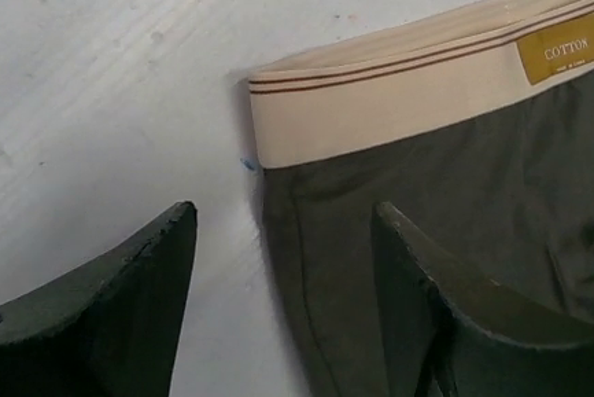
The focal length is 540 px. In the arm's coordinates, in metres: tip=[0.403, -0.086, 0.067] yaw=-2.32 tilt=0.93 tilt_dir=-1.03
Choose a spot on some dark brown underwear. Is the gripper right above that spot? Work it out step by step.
Dark brown underwear: pixel (590, 194)
Going straight down, the gripper lands at: (239, 192)
Error right in the image: about 0.176 m
Error up in the image: about -0.007 m
Image right, in the arm's axes = (cos(yaw), sin(yaw)) = (cos(-2.32), sin(-2.32)) = (-0.681, -0.732)
Image up, in the arm's axes = (-sin(yaw), cos(yaw)) = (0.732, -0.681)
Move = error right * image right + error up * image up = 0.176 * (-0.681, -0.732) + (-0.007) * (0.732, -0.681) = (-0.125, -0.124) m
Target = tip + move = (0.403, -0.086) + (-0.125, -0.124) = (0.278, -0.210) m
Length of the move = sqrt((-0.125)^2 + (-0.124)^2) = 0.176 m
Lined up (within 0.02 m)? 0.176 >= 0.02, so no
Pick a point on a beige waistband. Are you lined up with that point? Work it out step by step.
Beige waistband: pixel (432, 73)
Going straight down, the gripper lands at: (239, 192)
Error right in the image: about 0.085 m
Error up in the image: about 0.049 m
Image right, in the arm's axes = (cos(yaw), sin(yaw)) = (cos(-2.32), sin(-2.32)) = (-0.681, -0.732)
Image up, in the arm's axes = (-sin(yaw), cos(yaw)) = (0.732, -0.681)
Move = error right * image right + error up * image up = 0.085 * (-0.681, -0.732) + 0.049 * (0.732, -0.681) = (-0.022, -0.096) m
Target = tip + move = (0.403, -0.086) + (-0.022, -0.096) = (0.381, -0.182) m
Length of the move = sqrt((-0.022)^2 + (-0.096)^2) = 0.098 m
Lined up (within 0.02 m)? 0.098 >= 0.02, so no
